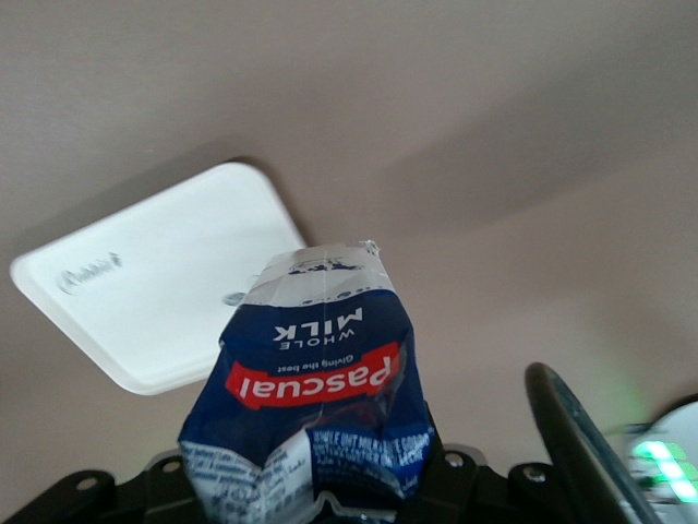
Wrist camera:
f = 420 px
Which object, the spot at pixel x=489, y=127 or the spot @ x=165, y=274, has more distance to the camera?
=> The spot @ x=165, y=274 is the more distant one.
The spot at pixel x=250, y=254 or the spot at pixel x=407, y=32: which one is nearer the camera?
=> The closer one is the spot at pixel x=407, y=32.
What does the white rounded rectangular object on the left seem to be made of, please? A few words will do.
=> Smooth, hard plastic, it seems
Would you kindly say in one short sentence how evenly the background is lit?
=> The background is lit unevenly, with soft shadows across it.
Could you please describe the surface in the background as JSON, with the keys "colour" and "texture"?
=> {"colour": "greyish beige", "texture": "smooth and plain"}
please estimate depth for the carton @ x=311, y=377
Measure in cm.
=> Depth: 11.5 cm.
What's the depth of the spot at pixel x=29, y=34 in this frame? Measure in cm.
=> Around 33.4 cm.
